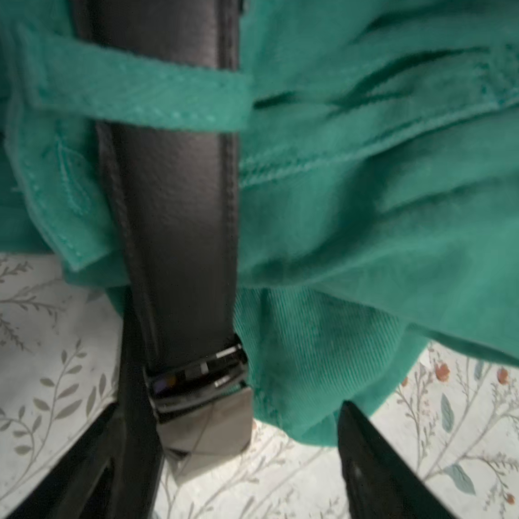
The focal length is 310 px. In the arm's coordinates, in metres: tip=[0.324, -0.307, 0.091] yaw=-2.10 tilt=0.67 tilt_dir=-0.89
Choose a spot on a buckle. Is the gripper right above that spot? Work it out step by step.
Buckle: pixel (196, 444)
Going straight down, the gripper lands at: (191, 366)
Gap right in the picture: about -0.003 m
Gap up in the picture: about -0.020 m
Picture right, in the arm's axes = (cos(yaw), sin(yaw)) = (cos(-2.10), sin(-2.10)) = (-0.505, -0.863)
Picture up, in the arm's axes = (-sin(yaw), cos(yaw)) = (0.863, -0.505)
Move = gap right * picture right + gap up * picture up = -0.003 * (-0.505, -0.863) + (-0.020) * (0.863, -0.505) = (-0.016, 0.013) m
Goal = tip + move = (0.324, -0.307) + (-0.016, 0.013) = (0.308, -0.294) m
Length of the move = sqrt((-0.016)^2 + 0.013^2) = 0.021 m
Lined up (within 0.02 m)? 0.021 >= 0.02, so no
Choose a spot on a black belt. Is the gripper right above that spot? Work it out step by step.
Black belt: pixel (166, 17)
Going straight down, the gripper lands at: (191, 366)
Gap right in the picture: about -0.024 m
Gap up in the picture: about 0.085 m
Picture right, in the arm's axes = (cos(yaw), sin(yaw)) = (cos(-2.10), sin(-2.10)) = (-0.505, -0.863)
Picture up, in the arm's axes = (-sin(yaw), cos(yaw)) = (0.863, -0.505)
Move = gap right * picture right + gap up * picture up = -0.024 * (-0.505, -0.863) + 0.085 * (0.863, -0.505) = (0.085, -0.022) m
Goal = tip + move = (0.324, -0.307) + (0.085, -0.022) = (0.409, -0.329) m
Length of the move = sqrt(0.085^2 + (-0.022)^2) = 0.088 m
Lined up (within 0.02 m)? 0.088 >= 0.02, so no
